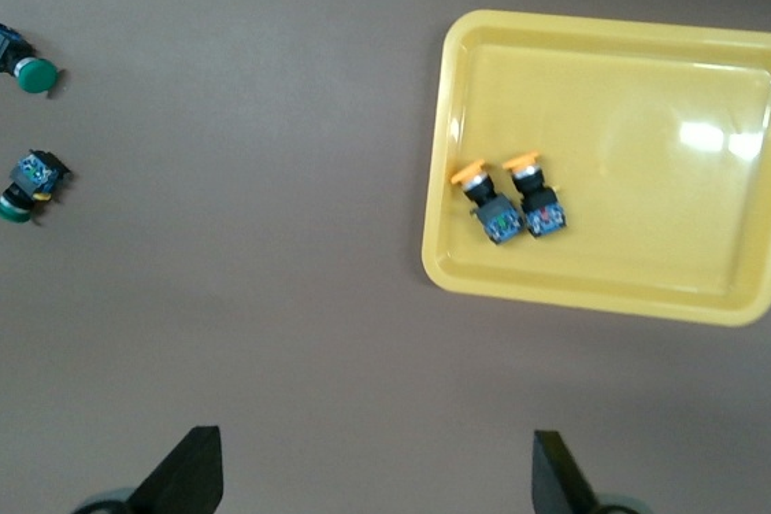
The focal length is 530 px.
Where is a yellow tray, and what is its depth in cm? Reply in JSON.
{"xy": [660, 192], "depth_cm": 51.7}
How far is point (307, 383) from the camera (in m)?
0.584
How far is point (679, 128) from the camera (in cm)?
50.6
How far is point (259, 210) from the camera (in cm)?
56.2
